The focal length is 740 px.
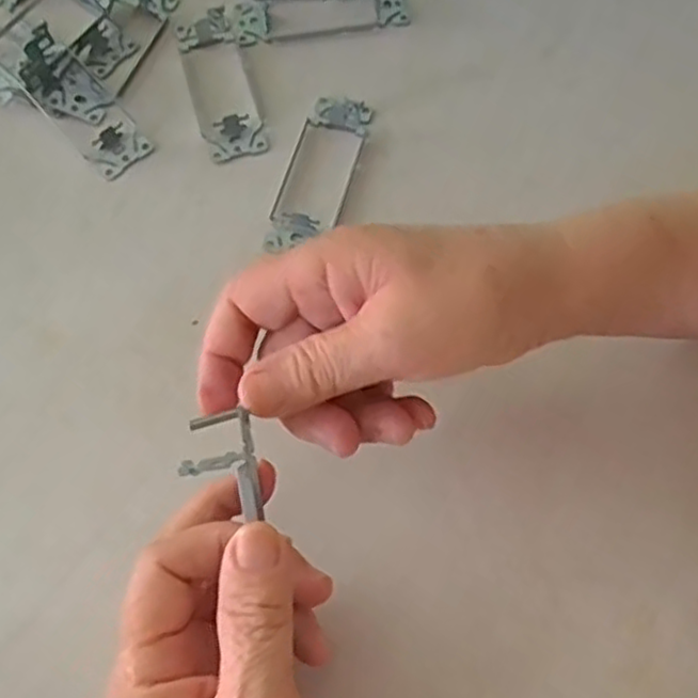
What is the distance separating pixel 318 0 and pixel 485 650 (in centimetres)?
37.3

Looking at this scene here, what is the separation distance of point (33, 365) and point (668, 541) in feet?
1.04

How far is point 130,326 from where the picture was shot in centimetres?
38.0

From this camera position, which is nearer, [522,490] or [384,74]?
[522,490]

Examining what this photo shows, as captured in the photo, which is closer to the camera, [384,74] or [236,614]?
[236,614]

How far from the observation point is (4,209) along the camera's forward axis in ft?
1.35

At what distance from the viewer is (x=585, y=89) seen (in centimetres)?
43.6

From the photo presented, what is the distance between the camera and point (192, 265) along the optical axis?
393 millimetres

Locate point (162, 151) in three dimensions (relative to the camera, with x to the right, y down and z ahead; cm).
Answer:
(-10.6, -11.2, 42.2)

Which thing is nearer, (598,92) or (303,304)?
(303,304)

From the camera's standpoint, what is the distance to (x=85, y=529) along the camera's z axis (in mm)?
344

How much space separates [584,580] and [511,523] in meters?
0.04

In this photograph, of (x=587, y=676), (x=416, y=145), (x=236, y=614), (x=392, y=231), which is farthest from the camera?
(x=416, y=145)

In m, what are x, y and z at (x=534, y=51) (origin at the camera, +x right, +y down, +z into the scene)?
(0.113, -0.181, 0.454)

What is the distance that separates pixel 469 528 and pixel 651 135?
9.91 inches

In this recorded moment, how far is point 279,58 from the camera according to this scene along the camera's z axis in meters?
0.45

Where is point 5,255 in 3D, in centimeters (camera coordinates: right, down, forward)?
(-18.5, -5.0, 40.2)

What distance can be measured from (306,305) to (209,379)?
49mm

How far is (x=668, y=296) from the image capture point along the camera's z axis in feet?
1.00

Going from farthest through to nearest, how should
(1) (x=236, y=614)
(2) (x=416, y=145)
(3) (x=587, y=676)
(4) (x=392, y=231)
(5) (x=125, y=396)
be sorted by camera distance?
(2) (x=416, y=145) > (5) (x=125, y=396) > (3) (x=587, y=676) > (4) (x=392, y=231) > (1) (x=236, y=614)

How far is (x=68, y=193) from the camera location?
0.41 meters

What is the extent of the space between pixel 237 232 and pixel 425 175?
0.11m

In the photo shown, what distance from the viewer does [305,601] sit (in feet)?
0.97
